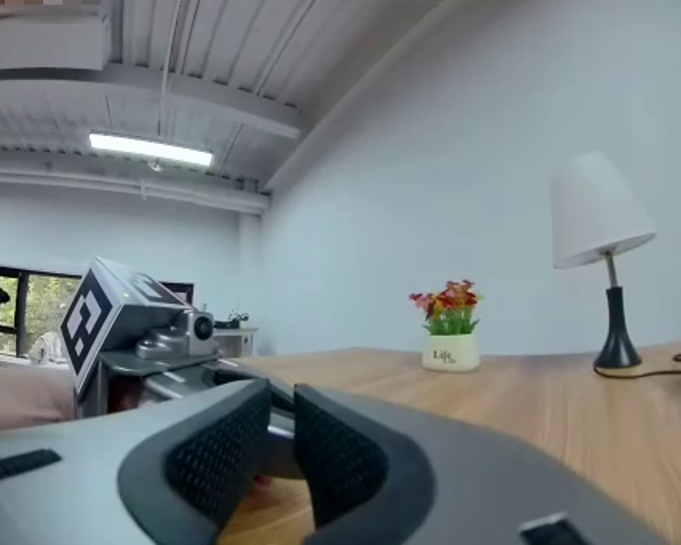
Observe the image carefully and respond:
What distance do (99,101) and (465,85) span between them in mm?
3011

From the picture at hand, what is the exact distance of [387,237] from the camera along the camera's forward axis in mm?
1579

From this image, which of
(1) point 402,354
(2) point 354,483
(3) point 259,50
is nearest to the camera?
(2) point 354,483

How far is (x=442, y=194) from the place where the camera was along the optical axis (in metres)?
1.295

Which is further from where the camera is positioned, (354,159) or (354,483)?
(354,159)

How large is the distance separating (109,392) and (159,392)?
3.9 cm

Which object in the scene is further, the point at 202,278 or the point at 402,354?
the point at 202,278

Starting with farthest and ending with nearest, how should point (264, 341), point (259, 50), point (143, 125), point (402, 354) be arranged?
point (264, 341)
point (143, 125)
point (259, 50)
point (402, 354)

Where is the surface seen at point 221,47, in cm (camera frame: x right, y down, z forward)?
(-85.3, -188.6, 136.2)

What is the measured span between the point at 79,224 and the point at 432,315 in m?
3.865

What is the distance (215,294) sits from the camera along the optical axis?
10.405ft

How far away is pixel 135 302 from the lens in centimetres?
10.5

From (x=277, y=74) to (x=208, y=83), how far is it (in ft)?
2.114

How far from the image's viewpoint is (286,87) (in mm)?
1949

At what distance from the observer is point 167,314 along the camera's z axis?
0.436 feet

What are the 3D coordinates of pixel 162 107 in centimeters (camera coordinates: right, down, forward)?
(-141.8, -142.8, 140.8)

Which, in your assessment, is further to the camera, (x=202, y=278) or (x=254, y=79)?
(x=202, y=278)

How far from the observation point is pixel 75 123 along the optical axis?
4.274 ft

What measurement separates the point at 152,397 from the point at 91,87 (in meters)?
2.527

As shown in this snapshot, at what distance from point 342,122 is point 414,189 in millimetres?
1047

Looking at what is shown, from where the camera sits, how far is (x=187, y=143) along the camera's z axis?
230.4 cm

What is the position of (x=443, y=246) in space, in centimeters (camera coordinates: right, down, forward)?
(55.0, -13.1, 128.9)

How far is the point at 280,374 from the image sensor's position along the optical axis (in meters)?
0.501
